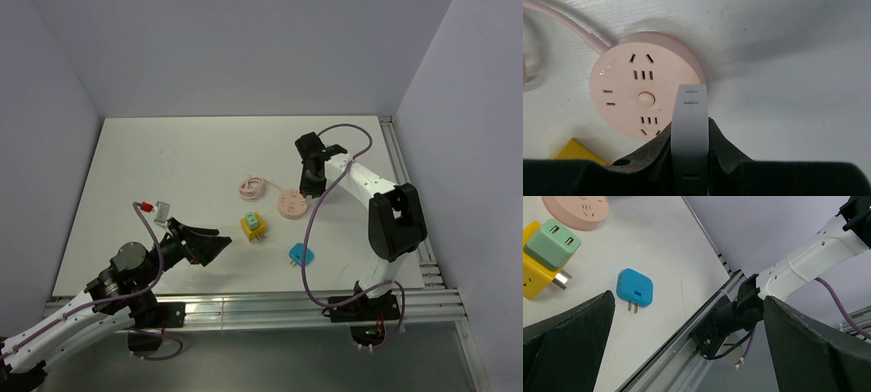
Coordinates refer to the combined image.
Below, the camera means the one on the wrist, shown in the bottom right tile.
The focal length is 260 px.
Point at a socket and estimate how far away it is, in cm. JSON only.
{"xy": [575, 198], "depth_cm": 40.9}
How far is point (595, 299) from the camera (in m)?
0.13
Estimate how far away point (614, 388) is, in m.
0.35
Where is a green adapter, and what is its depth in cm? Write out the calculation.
Location: (553, 243)
Opposite edges: (538, 262), (566, 228)
Size in the image = √((566 - 538)² + (262 - 228)²) = 44 px
True size ≈ 4.8 cm
Depth = focal length × true size / size in the image = 260 × 4.8 / 44 = 28.4 cm
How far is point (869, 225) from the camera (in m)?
0.35
